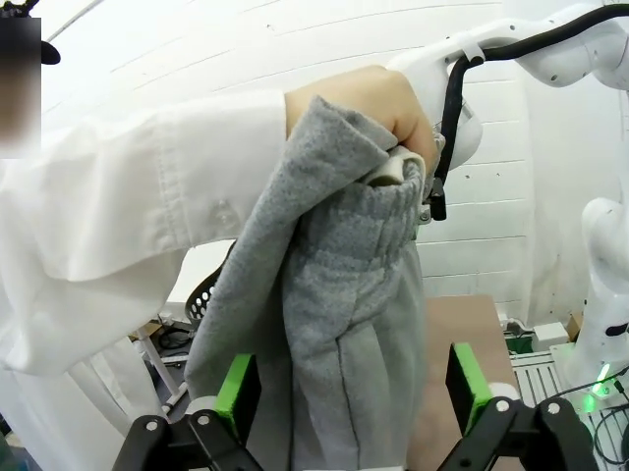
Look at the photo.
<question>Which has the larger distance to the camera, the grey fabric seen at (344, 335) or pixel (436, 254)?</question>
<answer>Pixel (436, 254) is further.</answer>
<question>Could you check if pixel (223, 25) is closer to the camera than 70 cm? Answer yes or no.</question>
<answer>No</answer>
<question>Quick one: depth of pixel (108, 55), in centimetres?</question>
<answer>Somewhere near 172.2 cm.</answer>
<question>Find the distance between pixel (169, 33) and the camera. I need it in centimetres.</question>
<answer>162.3 cm or so.</answer>
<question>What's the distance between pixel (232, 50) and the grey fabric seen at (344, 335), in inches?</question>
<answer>About 72.8 in.</answer>
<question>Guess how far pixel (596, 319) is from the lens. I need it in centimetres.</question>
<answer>It's about 51.5 cm away.</answer>
